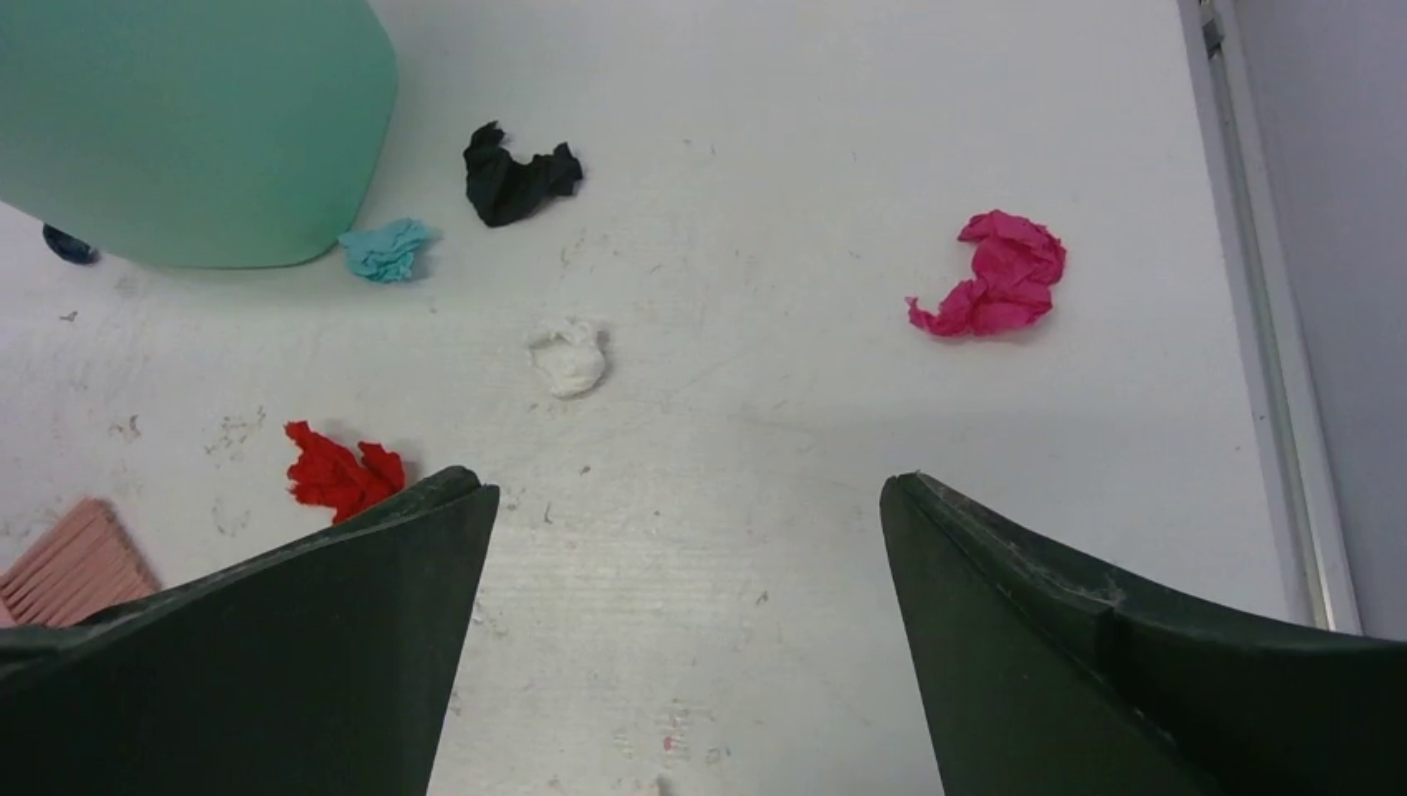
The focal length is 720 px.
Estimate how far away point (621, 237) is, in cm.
40.3
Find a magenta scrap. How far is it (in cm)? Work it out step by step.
Location: (998, 272)
Edge pixels: (954, 337), (1041, 224)
Apparent size = √((1041 − 954)² + (337 − 224)²) = 143 px
Real size ≈ 7.1 cm
Distance from the camera = focal length × real size ÷ apparent size = 720 × 7.1 ÷ 143 = 35.7 cm
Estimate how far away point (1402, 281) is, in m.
0.29
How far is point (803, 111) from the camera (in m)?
0.41
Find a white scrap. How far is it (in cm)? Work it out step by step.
Location: (568, 355)
Edge pixels: (565, 319), (569, 399)
Apparent size = √((569 − 565)² + (399 − 319)²) = 80 px
Real size ≈ 4.1 cm
Distance from the camera = focal length × real size ÷ apparent size = 720 × 4.1 ÷ 80 = 36.9 cm
